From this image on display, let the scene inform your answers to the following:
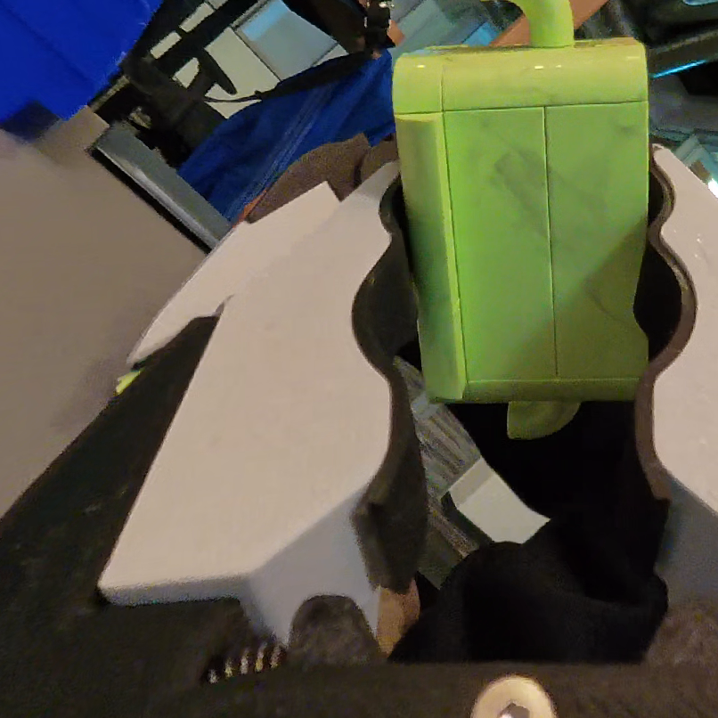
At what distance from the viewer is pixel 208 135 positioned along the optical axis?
2.166 metres

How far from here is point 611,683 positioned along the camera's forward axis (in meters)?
0.054

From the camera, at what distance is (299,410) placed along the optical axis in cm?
8.5

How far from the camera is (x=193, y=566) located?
0.073 metres

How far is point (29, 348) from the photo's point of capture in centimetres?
28.4

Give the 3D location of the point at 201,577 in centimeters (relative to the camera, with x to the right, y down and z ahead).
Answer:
(-1.2, 1.8, 7.2)

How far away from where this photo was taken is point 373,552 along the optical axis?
0.255 ft

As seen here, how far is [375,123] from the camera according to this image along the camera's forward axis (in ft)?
7.222

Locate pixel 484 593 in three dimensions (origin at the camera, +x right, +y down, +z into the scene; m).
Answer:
(0.053, 0.088, 0.295)

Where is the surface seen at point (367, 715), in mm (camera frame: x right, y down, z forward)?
(2, 24, 57)

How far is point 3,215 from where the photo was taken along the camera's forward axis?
0.348m

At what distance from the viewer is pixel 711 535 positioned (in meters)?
0.066
